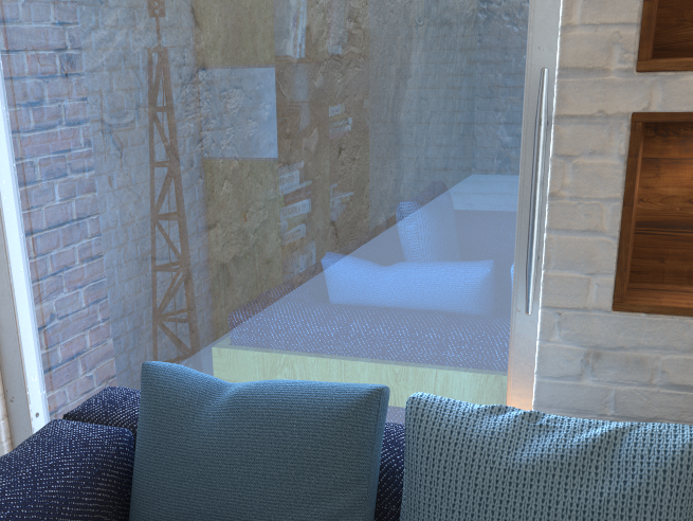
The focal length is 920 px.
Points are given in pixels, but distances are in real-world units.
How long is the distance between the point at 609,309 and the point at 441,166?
1.78 feet

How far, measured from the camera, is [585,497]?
1.54m

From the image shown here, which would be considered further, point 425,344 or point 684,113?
point 425,344

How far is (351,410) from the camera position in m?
1.71

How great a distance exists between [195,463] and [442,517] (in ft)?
1.61

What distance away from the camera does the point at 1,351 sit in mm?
2652

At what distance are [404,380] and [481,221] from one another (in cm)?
44

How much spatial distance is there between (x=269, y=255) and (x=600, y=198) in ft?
2.88

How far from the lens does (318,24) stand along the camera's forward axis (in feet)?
7.25

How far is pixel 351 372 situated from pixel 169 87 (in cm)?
85

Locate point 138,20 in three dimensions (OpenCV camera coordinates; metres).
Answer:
(-0.51, -0.58, 2.35)

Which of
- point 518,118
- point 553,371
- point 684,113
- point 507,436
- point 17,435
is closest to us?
point 507,436

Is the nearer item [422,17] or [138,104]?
[422,17]

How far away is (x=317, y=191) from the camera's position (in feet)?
7.53

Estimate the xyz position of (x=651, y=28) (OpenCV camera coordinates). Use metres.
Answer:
(0.53, -0.40, 1.74)

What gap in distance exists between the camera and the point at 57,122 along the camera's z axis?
249cm

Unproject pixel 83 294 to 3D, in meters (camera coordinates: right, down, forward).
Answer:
(-0.75, 0.10, 2.59)

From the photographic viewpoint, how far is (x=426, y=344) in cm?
229

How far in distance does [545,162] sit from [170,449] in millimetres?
993

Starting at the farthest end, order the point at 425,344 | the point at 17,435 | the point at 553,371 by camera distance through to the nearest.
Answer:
the point at 17,435 > the point at 425,344 > the point at 553,371

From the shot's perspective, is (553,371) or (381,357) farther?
(381,357)

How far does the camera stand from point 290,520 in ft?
5.50

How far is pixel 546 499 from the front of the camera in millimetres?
1554
